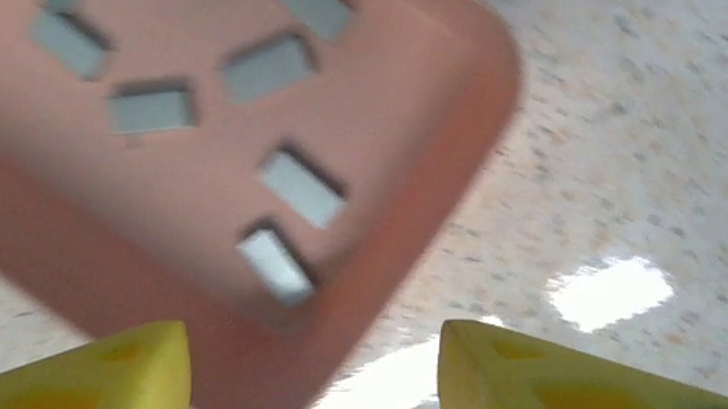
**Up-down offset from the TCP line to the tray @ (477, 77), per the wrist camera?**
0.6 cm up

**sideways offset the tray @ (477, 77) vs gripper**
4.8 cm to the right

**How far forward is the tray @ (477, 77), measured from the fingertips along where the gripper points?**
9.6 cm

